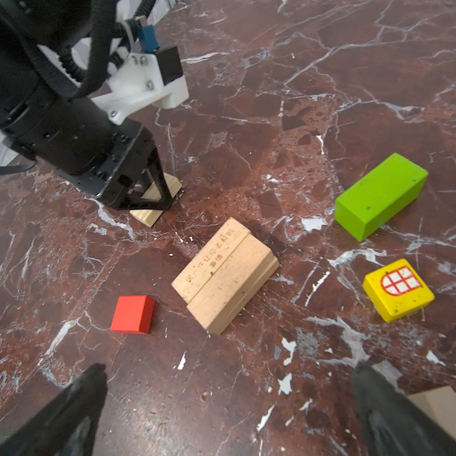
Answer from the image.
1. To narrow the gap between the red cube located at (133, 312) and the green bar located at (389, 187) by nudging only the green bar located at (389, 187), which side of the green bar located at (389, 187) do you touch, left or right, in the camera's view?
right
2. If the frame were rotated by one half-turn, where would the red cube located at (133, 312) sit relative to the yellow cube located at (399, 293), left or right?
right
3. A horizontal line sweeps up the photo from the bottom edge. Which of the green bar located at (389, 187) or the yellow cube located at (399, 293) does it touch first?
the yellow cube
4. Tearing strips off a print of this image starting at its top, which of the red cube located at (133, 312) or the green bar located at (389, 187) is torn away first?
the green bar
